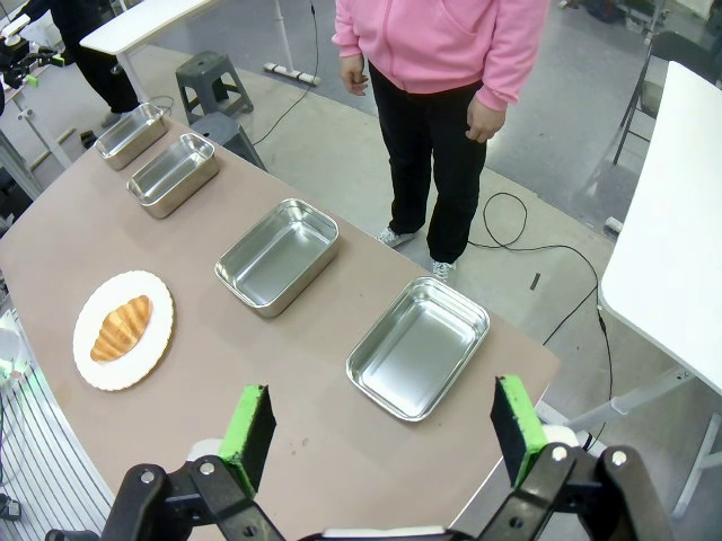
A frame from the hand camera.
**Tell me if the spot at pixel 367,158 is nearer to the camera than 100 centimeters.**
No.

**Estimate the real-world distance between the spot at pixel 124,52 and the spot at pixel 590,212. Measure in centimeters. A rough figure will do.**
205 centimeters.

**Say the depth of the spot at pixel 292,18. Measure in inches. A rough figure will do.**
113 inches.

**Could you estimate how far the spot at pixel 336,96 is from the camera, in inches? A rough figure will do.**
85 inches.

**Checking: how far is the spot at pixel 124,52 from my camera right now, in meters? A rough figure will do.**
1.23 meters.

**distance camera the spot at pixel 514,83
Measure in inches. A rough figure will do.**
28 inches.

